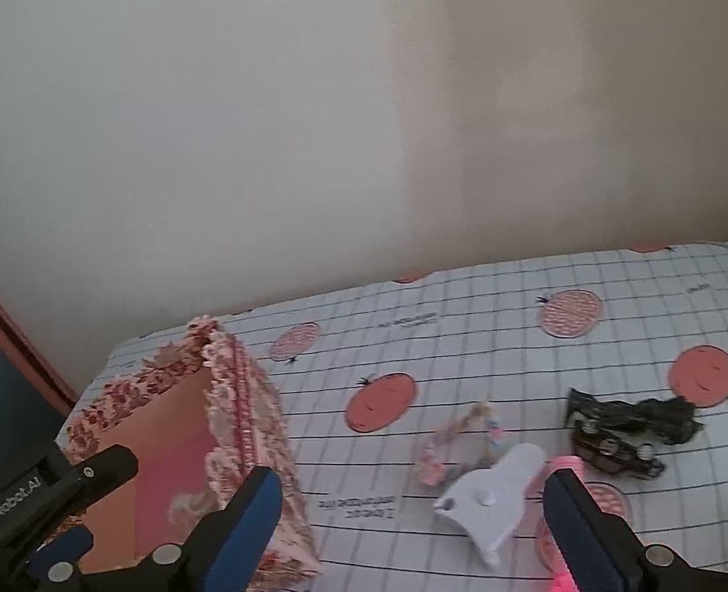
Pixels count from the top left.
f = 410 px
depth from camera for the spot at pixel <458, 74>
=> Approx. 40.9 centimetres.
Which is nearer to us in this shot, the spot at pixel <455, 470> or the white clip at <492, 504>?
=> The white clip at <492, 504>.
What is the depth value of the spot at pixel <312, 89>?
=> Approx. 46.6 centimetres.
